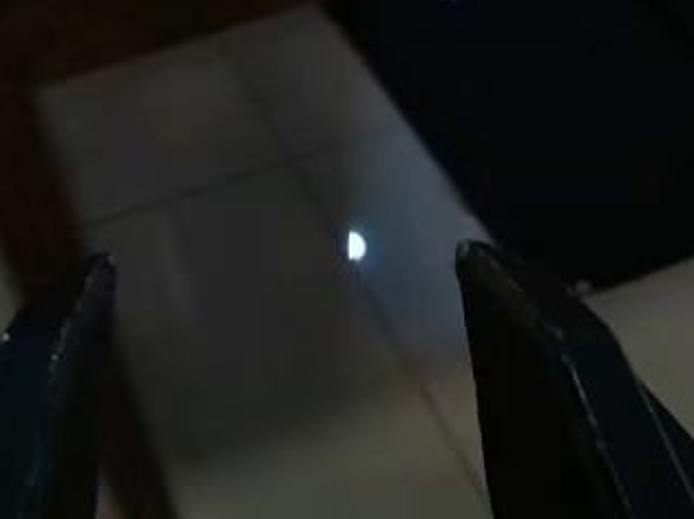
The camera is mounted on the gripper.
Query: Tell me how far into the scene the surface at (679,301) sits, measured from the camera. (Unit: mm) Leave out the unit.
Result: 1001
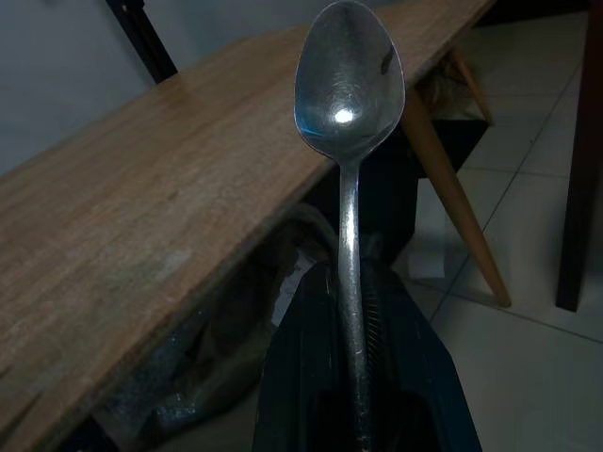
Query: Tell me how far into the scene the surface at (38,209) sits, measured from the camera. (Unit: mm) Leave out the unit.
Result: 454
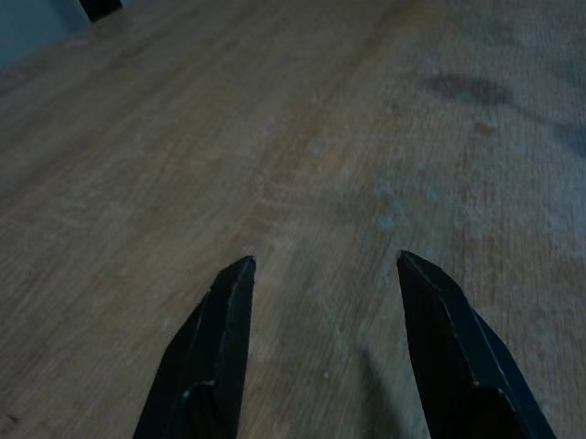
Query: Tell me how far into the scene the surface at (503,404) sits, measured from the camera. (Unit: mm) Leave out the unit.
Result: 62
